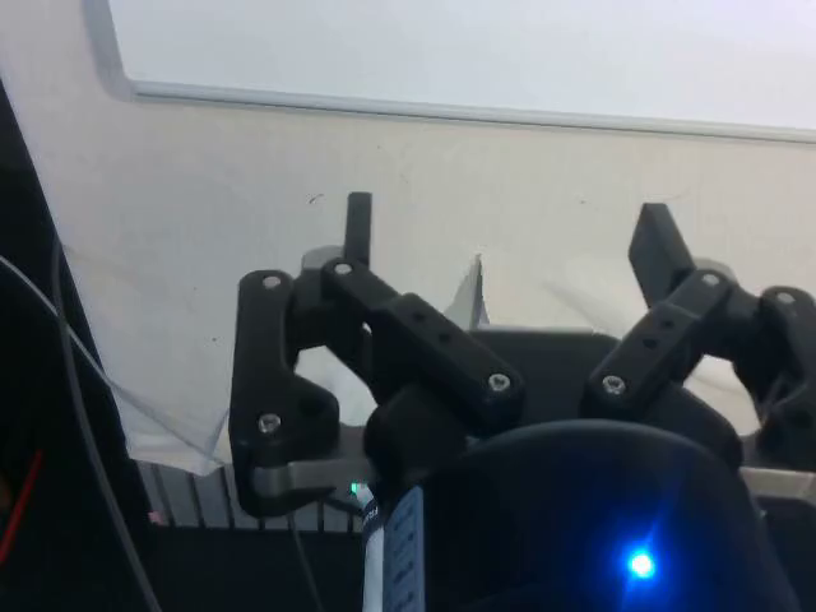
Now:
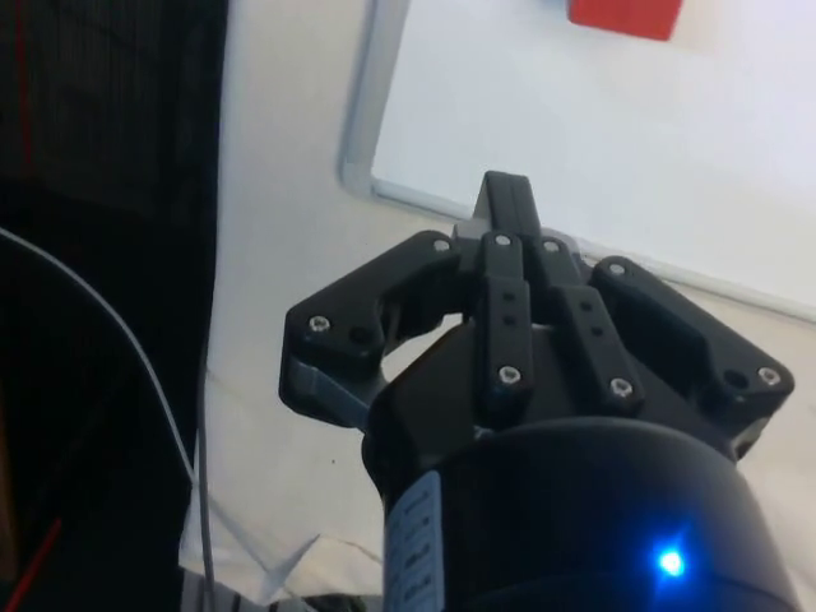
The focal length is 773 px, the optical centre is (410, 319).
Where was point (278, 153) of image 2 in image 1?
[45, 78]
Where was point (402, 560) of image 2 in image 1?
on the gripper
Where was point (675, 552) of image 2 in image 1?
on the gripper
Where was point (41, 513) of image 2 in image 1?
[14, 445]
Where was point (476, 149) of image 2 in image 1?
[203, 36]
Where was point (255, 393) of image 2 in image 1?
[121, 294]
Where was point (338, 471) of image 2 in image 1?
[219, 346]
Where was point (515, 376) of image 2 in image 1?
moved
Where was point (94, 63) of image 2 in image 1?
out of view
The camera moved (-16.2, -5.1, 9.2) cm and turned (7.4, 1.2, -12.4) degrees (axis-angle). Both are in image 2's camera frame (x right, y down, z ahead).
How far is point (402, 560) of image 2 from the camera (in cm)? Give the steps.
In image 1: it moves with the camera, so can't triangulate
Depth by eye ≈ 11.6 cm
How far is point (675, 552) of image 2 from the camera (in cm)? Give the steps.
In image 1: it moves with the camera, so can't triangulate
Depth by eye ≈ 10.2 cm
